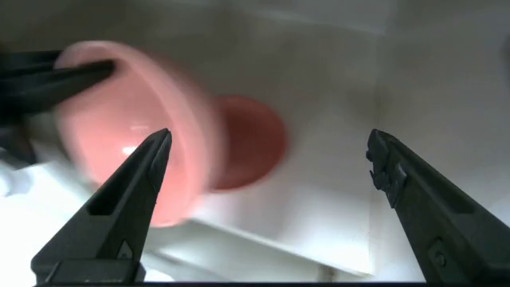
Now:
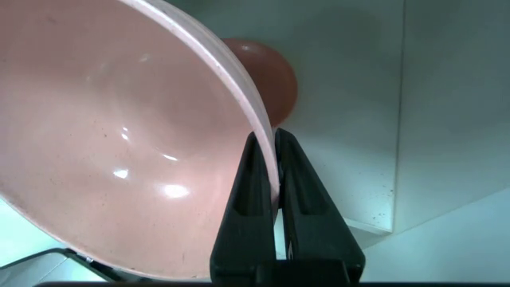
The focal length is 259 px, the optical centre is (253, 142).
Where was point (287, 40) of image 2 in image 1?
[278, 97]
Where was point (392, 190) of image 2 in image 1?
[369, 232]
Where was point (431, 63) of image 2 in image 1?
[398, 122]
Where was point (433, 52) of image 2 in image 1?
[399, 113]
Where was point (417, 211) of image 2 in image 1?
[388, 251]
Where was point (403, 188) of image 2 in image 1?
[377, 230]
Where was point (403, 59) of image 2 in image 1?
[377, 116]
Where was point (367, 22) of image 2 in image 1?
[347, 84]
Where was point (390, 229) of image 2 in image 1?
[366, 267]
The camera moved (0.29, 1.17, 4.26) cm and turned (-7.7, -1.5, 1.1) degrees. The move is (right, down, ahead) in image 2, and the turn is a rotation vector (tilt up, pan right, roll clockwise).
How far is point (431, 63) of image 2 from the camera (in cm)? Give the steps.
Same point in image 1: (398, 122)
Lens distortion: small
Corrected for the turn = (398, 122) rotated by (7.7, 1.5, -1.1) degrees = (409, 83)
Parallax in x = 409 - 431 = -22 px
Pixels from centre = 409 - 253 = 156 px
Depth = (focal length * move right - pixels from centre * move ahead) / parallax = (259 * 0.29 - 156 * 4.26) / (-22) = (75.11 - 664.56) / (-22) = -589.45 / (-22) = 26.8 cm
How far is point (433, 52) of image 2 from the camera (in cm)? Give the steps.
Same point in image 1: (399, 113)
Lens distortion: small
Corrected for the turn = (399, 113) rotated by (7.7, 1.5, -1.1) degrees = (411, 73)
Parallax in x = 411 - 433 = -22 px
Pixels from centre = 411 - 253 = 158 px
Depth = (focal length * move right - pixels from centre * move ahead) / parallax = (259 * 0.29 - 158 * 4.26) / (-22) = (75.11 - 673.08) / (-22) = -597.97 / (-22) = 27.2 cm
